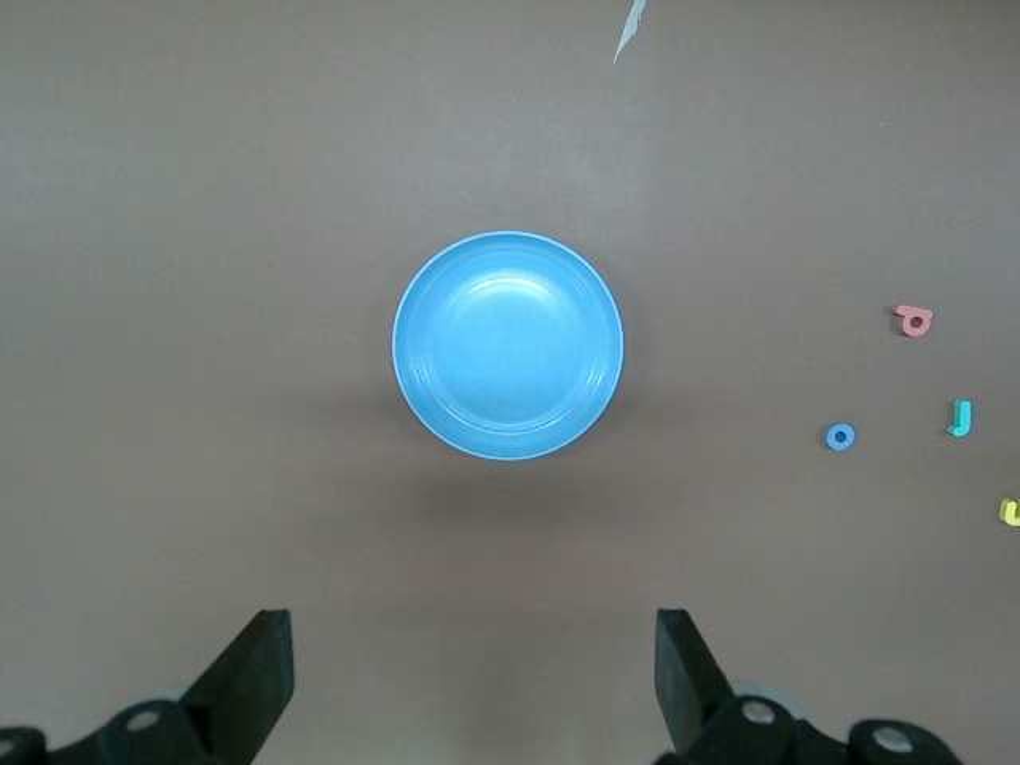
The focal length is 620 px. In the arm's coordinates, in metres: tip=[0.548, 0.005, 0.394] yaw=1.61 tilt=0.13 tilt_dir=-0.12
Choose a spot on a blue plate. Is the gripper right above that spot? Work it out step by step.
Blue plate: pixel (507, 330)
Going straight down, the gripper lands at: (512, 363)
Gap right in the picture ~ -0.004 m
Gap up in the picture ~ 0.028 m
Picture right, in the arm's axes = (cos(yaw), sin(yaw)) = (cos(1.61), sin(1.61)) = (-0.039, 0.999)
Picture up, in the arm's axes = (-sin(yaw), cos(yaw)) = (-0.999, -0.039)
Move = gap right * picture right + gap up * picture up = -0.004 * (-0.039, 0.999) + 0.028 * (-0.999, -0.039) = (-0.028, -0.005) m
Target = tip + move = (0.548, 0.005) + (-0.028, -0.005) = (0.520, 0.000) m
Distance to move = sqrt((-0.028)**2 + (-0.005)**2) = 0.028 m
Lined up (within 0.02 m)? 0.028 >= 0.02, so no
